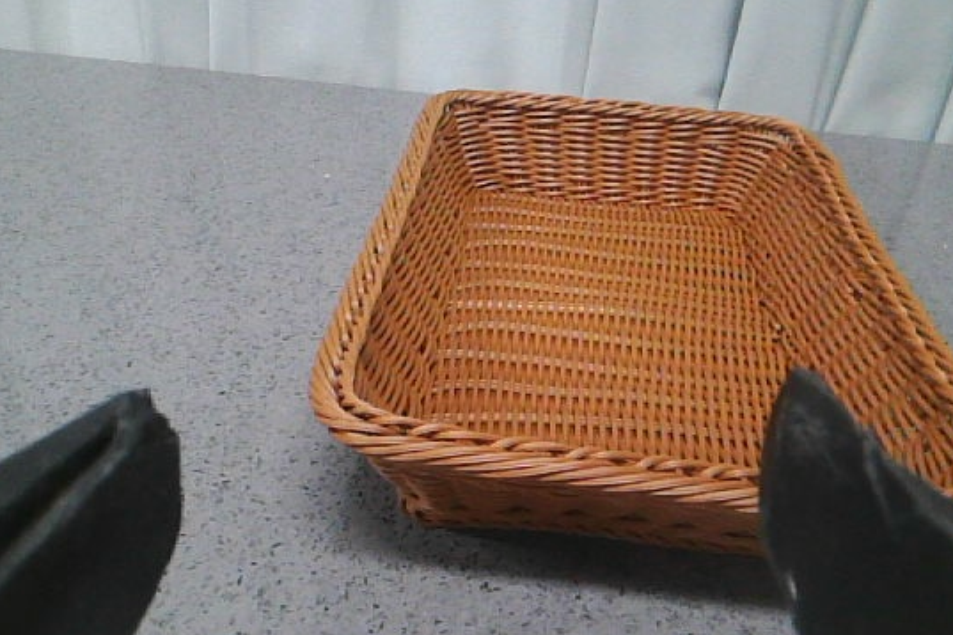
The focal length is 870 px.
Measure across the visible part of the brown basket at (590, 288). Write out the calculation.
Real size ≈ 24.3 cm
Opposite edges: (342, 296), (950, 351)
Size in the image = √((950 - 342)² + (351 - 296)²) = 610 px
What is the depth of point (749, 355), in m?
0.432
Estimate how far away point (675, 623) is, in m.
0.307
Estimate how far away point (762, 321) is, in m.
0.459
